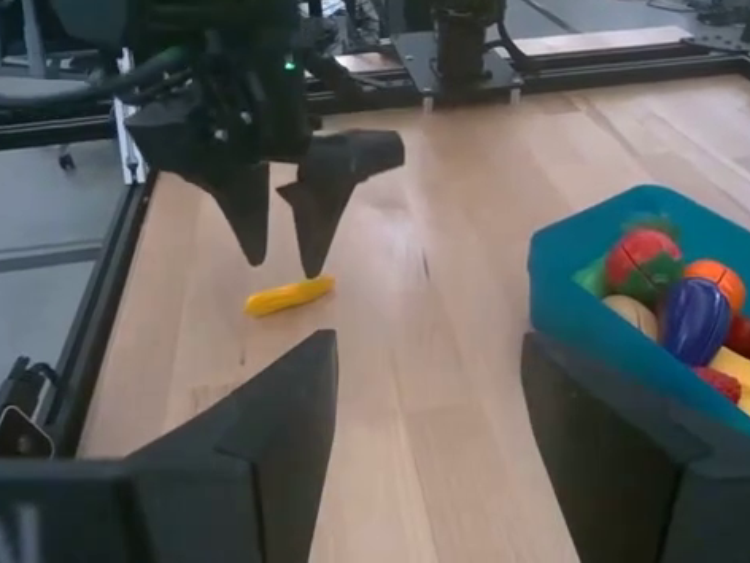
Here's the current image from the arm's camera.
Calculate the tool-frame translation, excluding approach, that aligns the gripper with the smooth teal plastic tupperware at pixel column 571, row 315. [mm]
Right: 101 mm; down: 79 mm.
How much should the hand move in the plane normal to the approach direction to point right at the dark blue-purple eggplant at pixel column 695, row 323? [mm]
Right: 159 mm; down: 69 mm.
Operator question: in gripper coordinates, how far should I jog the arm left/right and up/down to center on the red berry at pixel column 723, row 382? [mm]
Right: 162 mm; down: 89 mm.
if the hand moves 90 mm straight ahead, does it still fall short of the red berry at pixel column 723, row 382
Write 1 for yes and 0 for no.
1
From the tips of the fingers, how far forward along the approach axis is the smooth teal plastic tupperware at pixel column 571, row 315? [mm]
192 mm.
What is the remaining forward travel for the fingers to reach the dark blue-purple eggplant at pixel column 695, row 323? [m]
0.161 m.
